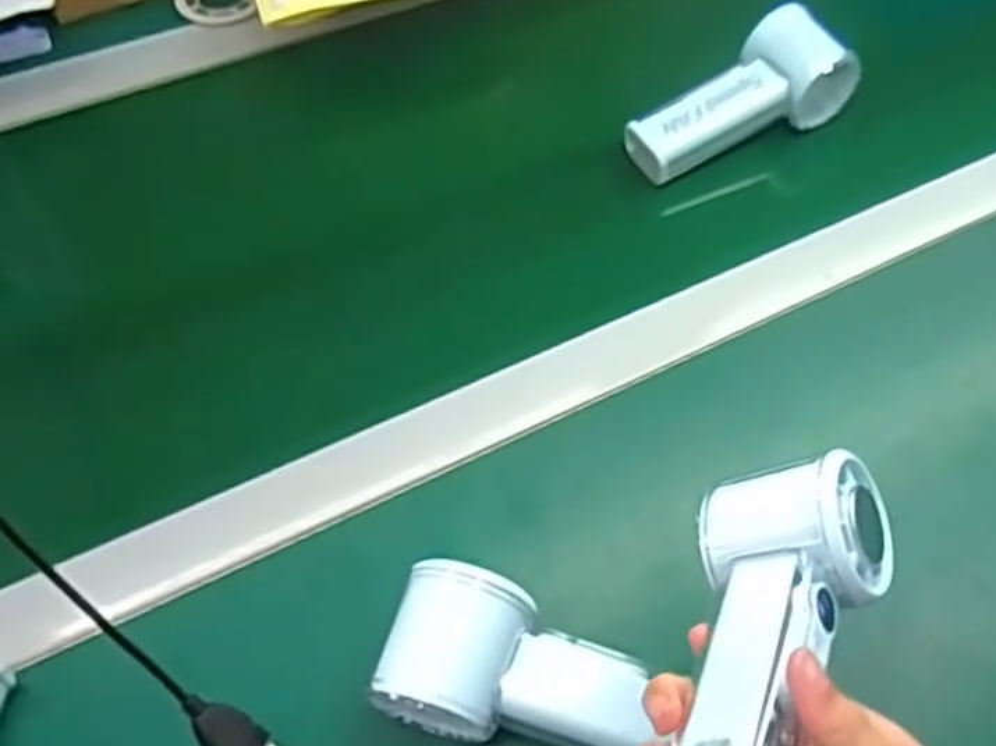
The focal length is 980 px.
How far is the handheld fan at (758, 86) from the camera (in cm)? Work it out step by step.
Edge pixels: (650, 183), (835, 39)
True size ~ 14.4 cm
Apparent size = sqrt((835 - 650)**2 + (183 - 39)**2) = 234 px
Depth = focal length * true size / apparent size = 980 * 14.4 / 234 = 60.3 cm
